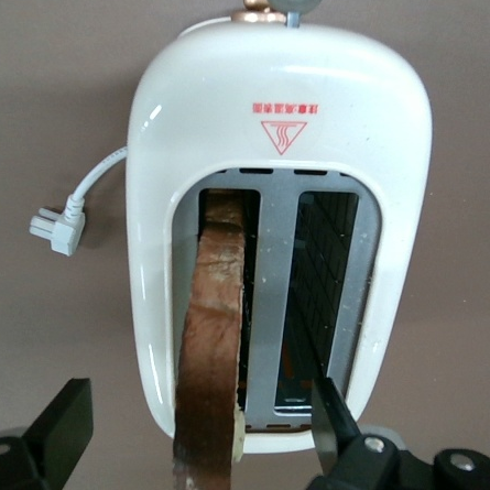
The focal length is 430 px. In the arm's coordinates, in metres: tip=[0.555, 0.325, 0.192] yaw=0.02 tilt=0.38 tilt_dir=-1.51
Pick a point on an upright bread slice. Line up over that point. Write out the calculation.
Upright bread slice: pixel (213, 337)
Spot straight below the gripper: (210, 194)
Gap right in the picture ≈ 0.006 m
Gap up in the picture ≈ 0.040 m (as if seen from straight overhead; perspective puts the point's pixel below the landing spot)
Picture right, in the arm's axes = (cos(yaw), sin(yaw)) = (cos(0.02), sin(0.02)) = (1.000, 0.020)
Picture up, in the arm's axes = (-sin(yaw), cos(yaw)) = (-0.020, 1.000)
Move = gap right × picture right + gap up × picture up = 0.006 × (1.000, 0.020) + 0.040 × (-0.020, 1.000) = (0.005, 0.040) m
Goal = tip + move = (0.555, 0.325) + (0.005, 0.040) = (0.560, 0.365) m
Distance to move = √(0.005² + 0.040²) = 0.040 m
Already lined up (within 0.02 m)? 0.040 ≥ 0.02, so no
